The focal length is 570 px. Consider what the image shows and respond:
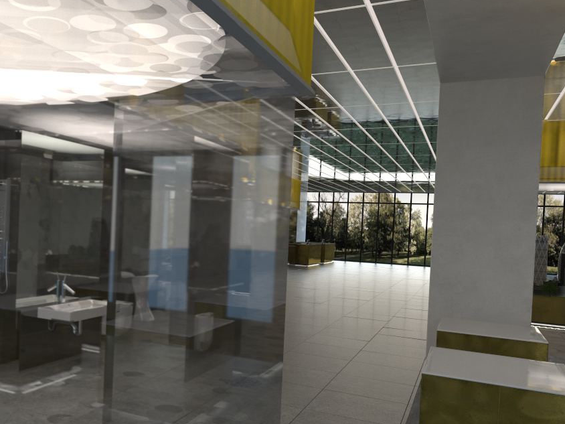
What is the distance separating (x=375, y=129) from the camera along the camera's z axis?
20462 mm

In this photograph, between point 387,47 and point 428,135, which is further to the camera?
point 428,135

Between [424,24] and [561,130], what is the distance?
400 inches

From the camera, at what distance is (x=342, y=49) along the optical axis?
38.0 ft

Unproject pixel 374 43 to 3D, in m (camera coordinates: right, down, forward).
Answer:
(1.58, -3.02, 11.27)

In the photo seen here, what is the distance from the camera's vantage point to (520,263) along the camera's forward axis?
38.0 ft

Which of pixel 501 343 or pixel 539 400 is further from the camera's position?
pixel 501 343

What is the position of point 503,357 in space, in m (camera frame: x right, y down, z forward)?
(2.38, 1.64, 7.22)

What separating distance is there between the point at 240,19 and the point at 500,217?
28.6 ft

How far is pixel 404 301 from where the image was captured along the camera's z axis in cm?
2296

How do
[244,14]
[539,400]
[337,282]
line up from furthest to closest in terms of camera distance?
[337,282], [539,400], [244,14]

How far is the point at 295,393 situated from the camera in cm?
892

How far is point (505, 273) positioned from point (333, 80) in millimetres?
5426

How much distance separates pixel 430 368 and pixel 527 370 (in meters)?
1.04

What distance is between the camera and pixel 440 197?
1198cm

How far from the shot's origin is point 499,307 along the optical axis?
1164 cm

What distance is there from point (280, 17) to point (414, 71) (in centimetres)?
869

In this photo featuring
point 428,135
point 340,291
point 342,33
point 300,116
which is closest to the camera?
point 342,33

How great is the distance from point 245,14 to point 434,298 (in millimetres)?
8817

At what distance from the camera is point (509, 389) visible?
585 centimetres

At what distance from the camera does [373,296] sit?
24.1 metres

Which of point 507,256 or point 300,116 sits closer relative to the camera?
point 507,256

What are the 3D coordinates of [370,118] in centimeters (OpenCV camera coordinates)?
(248, -277, 1844)
